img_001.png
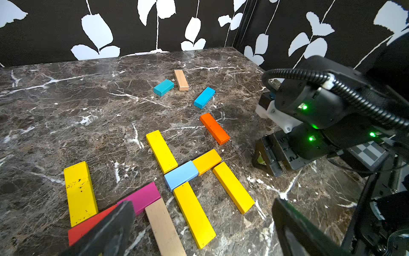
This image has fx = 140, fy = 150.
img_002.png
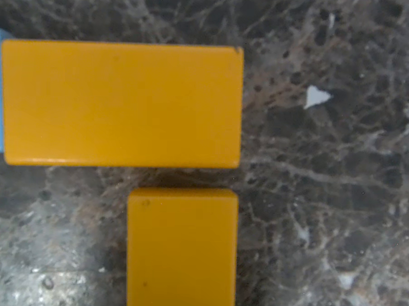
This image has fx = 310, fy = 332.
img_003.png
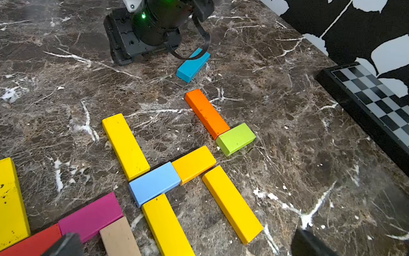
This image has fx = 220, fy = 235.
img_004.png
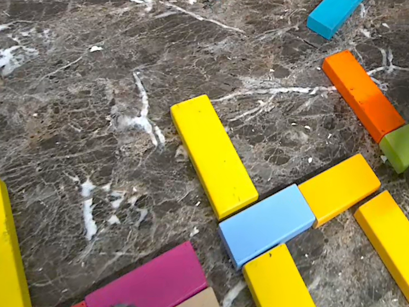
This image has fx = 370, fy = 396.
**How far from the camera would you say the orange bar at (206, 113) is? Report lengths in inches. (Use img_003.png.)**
The orange bar at (206, 113) sits about 14.1 inches away.

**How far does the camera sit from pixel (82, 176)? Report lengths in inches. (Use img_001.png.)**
Roughly 9.2 inches.

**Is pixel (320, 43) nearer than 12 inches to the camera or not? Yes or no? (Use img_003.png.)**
no

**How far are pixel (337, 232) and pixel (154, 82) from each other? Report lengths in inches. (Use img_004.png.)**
Straight line: 7.3 inches.

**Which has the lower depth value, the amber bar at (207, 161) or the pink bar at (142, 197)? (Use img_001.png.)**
The pink bar is closer to the camera.

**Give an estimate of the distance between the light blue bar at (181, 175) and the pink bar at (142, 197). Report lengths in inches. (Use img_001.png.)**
approx 2.9 inches

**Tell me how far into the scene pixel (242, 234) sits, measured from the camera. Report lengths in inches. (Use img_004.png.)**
10.0 inches, roughly.

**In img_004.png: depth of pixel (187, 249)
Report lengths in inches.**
It's roughly 9.9 inches from the lens.

